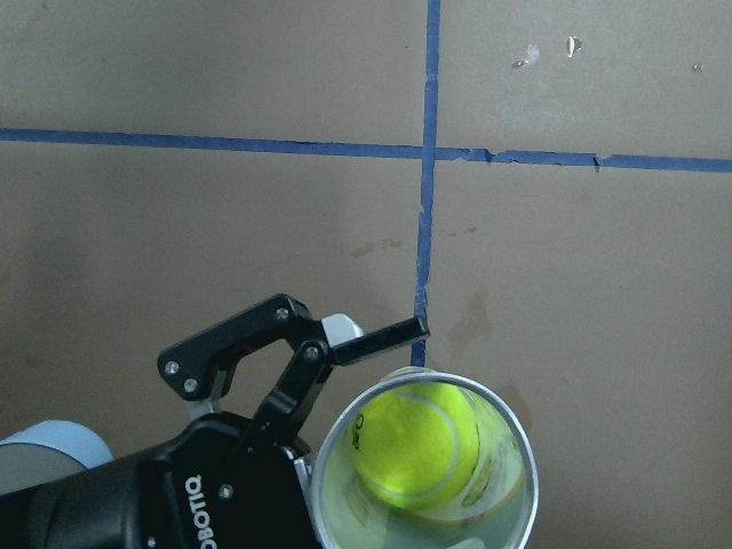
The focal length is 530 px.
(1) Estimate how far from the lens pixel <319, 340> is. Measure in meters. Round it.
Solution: Approx. 0.20 meters.
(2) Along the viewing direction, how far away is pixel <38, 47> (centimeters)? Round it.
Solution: Approx. 44 centimeters.
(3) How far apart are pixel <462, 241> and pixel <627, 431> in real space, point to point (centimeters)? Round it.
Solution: Approx. 18 centimeters.
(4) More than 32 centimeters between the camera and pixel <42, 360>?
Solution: Yes.
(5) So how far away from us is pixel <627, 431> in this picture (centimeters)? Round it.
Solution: Approx. 38 centimeters.
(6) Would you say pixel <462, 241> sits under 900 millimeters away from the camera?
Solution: Yes.
